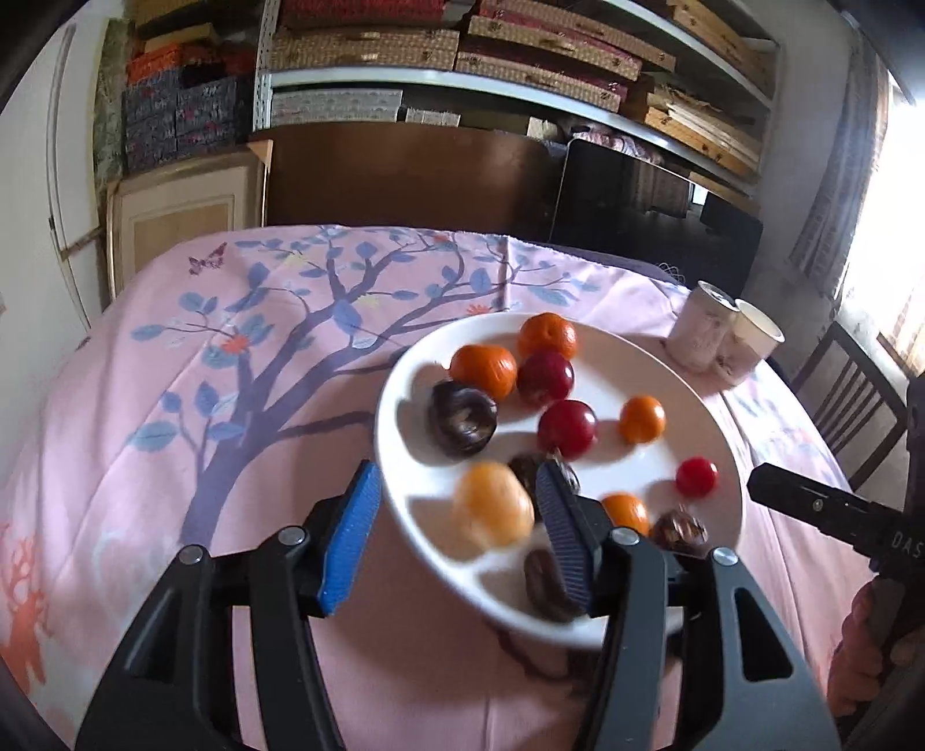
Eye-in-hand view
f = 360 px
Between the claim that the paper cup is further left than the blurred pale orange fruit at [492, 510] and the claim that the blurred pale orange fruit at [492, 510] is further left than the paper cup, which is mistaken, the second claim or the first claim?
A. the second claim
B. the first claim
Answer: B. the first claim
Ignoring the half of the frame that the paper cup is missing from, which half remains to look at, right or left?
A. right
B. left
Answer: A. right
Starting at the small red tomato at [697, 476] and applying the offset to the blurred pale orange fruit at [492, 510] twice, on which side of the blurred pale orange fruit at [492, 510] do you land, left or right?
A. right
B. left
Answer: B. left
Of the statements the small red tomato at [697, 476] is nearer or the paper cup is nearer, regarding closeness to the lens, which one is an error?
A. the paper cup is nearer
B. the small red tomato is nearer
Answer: A. the paper cup is nearer
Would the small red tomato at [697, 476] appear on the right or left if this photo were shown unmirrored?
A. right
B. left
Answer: A. right
